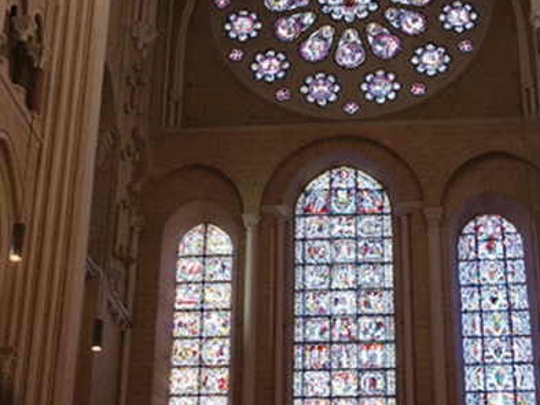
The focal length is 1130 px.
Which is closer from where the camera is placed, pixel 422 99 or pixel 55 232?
pixel 55 232

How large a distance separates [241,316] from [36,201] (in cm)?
747

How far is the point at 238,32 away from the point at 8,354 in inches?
477

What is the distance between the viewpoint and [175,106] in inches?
898

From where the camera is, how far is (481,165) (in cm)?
2157

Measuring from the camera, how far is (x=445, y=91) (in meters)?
22.6

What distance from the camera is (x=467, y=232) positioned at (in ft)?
71.3

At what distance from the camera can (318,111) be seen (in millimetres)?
22741

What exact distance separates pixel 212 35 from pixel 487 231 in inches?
280

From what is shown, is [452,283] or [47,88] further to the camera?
[452,283]

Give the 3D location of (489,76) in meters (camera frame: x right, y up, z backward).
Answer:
(4.45, 2.55, -22.62)

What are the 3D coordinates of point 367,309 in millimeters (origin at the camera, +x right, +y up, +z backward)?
(1834, -2013, -21189)

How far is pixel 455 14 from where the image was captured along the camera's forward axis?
77.1 ft

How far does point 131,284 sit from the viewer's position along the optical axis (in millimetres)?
20977

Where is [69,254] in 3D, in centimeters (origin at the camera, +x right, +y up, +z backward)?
(-259, -67, -1464)

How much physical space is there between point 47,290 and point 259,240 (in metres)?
7.71

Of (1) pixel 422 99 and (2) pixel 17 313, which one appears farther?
(1) pixel 422 99

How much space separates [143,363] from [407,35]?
8740 mm

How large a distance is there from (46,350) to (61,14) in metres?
4.67

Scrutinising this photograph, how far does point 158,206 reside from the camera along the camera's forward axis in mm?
21962

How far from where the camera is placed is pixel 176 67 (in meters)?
23.2
